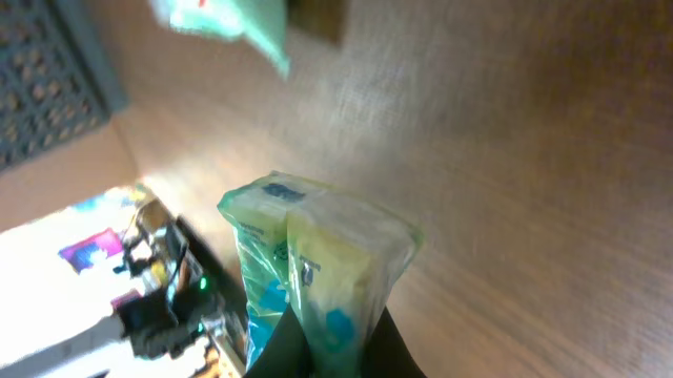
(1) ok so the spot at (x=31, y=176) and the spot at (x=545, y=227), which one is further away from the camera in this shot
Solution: spot at (x=31, y=176)
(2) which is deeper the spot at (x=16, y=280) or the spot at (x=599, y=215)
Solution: spot at (x=16, y=280)
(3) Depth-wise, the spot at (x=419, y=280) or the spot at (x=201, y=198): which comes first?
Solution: spot at (x=419, y=280)
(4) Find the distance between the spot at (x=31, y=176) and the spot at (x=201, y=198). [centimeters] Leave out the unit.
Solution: 48.3
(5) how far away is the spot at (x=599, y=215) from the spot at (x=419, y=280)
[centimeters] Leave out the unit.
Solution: 8.4
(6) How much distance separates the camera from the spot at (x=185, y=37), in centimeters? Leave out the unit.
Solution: 24.1
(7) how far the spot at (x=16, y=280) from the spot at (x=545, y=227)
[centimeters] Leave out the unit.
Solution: 283.7
